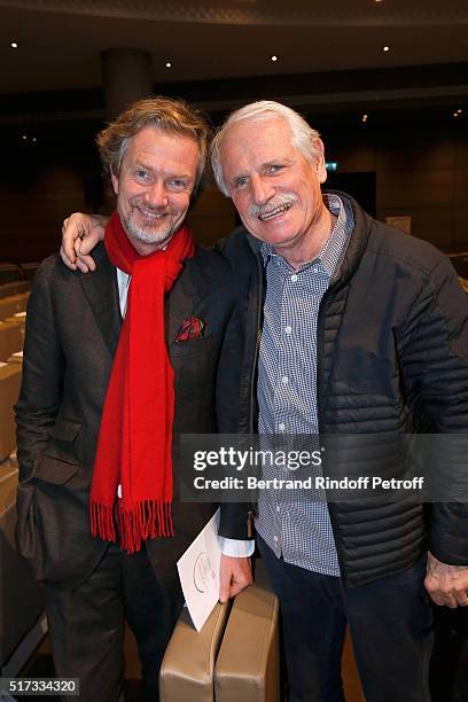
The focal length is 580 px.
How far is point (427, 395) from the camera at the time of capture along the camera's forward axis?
113 centimetres

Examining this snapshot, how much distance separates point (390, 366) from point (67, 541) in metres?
0.79

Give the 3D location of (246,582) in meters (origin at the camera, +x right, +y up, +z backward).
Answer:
(0.03, -0.51, -1.28)

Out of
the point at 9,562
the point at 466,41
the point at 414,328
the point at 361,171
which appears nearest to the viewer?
the point at 414,328

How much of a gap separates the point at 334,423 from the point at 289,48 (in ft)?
24.5

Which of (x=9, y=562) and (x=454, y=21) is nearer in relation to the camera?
(x=9, y=562)

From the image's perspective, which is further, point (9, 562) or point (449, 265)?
point (9, 562)

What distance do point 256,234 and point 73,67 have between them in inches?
314

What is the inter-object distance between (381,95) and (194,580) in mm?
9177

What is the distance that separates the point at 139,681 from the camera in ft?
5.95

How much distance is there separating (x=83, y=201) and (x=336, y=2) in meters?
7.14

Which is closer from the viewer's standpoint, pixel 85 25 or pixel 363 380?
pixel 363 380

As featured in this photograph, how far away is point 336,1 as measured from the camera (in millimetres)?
5996

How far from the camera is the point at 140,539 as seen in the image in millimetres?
1281

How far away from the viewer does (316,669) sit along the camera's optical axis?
4.43 feet

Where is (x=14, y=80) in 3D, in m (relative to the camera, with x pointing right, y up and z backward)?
(-3.27, 4.02, -8.68)

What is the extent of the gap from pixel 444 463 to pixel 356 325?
1.09 ft

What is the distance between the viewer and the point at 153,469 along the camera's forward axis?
1.24m

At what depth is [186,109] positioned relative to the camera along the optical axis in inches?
50.5

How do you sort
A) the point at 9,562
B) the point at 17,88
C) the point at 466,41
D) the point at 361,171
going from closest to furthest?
the point at 9,562 → the point at 466,41 → the point at 17,88 → the point at 361,171

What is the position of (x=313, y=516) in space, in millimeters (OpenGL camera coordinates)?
(169, -351, -1232)

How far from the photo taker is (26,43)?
6816mm

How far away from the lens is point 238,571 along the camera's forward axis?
128 cm
